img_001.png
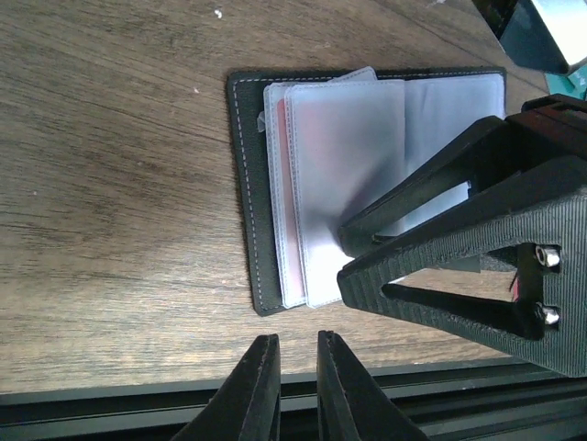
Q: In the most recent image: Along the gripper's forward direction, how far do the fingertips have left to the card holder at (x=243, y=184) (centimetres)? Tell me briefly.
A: 7.0 centimeters more.
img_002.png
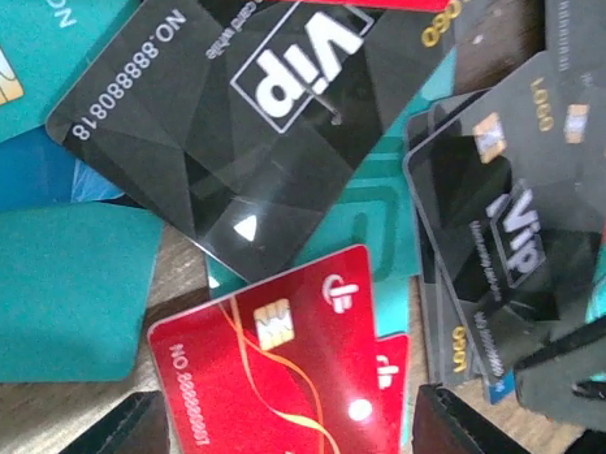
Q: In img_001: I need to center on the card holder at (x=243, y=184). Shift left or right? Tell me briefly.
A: Going by the photo, left.
